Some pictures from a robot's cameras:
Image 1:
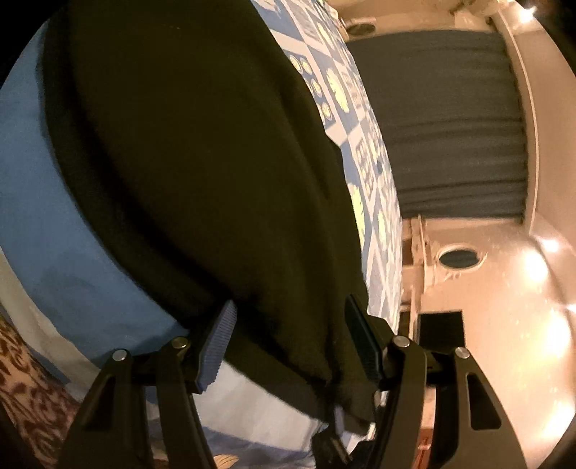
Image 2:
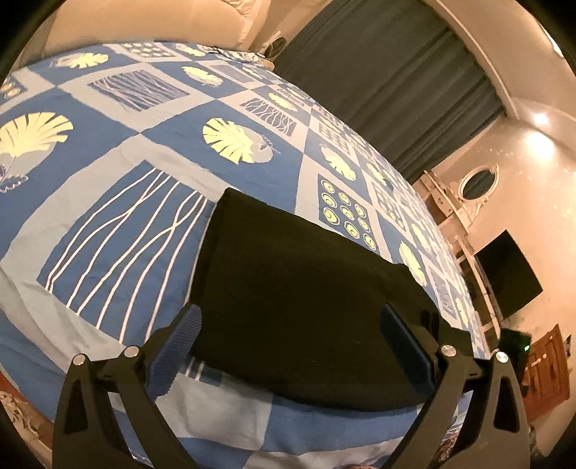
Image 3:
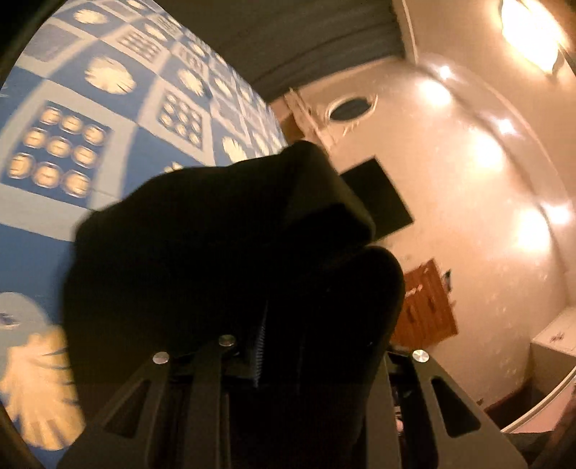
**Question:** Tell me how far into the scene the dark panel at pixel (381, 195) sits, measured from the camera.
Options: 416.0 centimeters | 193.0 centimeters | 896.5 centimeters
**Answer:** 193.0 centimeters

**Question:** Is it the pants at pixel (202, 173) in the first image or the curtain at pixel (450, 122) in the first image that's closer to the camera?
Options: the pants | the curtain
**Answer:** the pants

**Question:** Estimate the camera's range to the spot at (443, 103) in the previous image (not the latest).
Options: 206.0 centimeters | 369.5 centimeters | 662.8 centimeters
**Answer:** 206.0 centimeters

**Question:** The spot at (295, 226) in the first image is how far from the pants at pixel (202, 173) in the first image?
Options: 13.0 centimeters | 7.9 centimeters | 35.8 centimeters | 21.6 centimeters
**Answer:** 7.9 centimeters

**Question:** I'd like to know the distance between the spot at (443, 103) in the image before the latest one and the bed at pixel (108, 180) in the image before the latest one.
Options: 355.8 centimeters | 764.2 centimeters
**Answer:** 355.8 centimeters

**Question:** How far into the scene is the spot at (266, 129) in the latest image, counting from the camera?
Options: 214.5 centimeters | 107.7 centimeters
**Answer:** 107.7 centimeters

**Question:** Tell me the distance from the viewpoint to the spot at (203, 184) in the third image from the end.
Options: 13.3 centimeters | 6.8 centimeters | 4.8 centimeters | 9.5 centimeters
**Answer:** 9.5 centimeters

